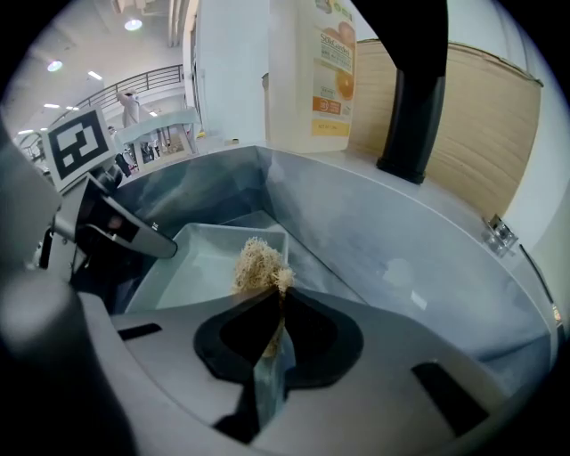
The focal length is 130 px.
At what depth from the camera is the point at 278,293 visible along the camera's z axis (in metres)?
0.10

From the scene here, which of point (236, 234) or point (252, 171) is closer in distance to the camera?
point (236, 234)

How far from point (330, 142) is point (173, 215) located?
0.843 ft

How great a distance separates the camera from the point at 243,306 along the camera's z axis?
7.0 cm

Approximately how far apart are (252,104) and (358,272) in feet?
2.13

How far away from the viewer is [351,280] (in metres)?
0.14

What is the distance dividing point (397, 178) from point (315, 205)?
86 millimetres

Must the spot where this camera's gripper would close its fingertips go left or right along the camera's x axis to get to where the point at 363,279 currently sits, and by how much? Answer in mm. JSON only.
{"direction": "right", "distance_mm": 91}

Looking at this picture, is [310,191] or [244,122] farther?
[244,122]

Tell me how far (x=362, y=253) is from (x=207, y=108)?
5.769 feet

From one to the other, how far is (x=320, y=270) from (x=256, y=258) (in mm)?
99

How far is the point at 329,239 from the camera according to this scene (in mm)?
150

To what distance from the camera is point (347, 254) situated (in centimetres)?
13.3

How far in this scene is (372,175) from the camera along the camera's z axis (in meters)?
0.10

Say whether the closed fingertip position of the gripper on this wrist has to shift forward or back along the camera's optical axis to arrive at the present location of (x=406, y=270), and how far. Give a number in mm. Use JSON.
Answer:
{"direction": "back", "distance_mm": 24}

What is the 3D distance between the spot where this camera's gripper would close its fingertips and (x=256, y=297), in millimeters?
25

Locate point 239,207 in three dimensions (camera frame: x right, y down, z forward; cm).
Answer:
(-9.1, -3.0, 25.6)

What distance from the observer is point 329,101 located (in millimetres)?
107

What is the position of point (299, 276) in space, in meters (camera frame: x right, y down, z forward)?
(0.019, 0.071, 0.170)

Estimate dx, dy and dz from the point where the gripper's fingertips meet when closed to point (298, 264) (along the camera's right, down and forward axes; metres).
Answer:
(0.026, 0.005, 0.078)

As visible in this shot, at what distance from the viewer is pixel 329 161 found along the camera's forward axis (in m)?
0.12

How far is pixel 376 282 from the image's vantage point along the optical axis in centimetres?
11.2

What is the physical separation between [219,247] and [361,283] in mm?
195

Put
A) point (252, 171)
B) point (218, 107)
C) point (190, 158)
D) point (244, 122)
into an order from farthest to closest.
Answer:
point (218, 107) > point (244, 122) > point (252, 171) > point (190, 158)

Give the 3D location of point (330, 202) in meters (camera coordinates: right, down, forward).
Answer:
(0.045, -0.020, 0.127)

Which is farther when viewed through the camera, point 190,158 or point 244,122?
point 244,122

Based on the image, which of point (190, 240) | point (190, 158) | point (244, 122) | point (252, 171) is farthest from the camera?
point (244, 122)
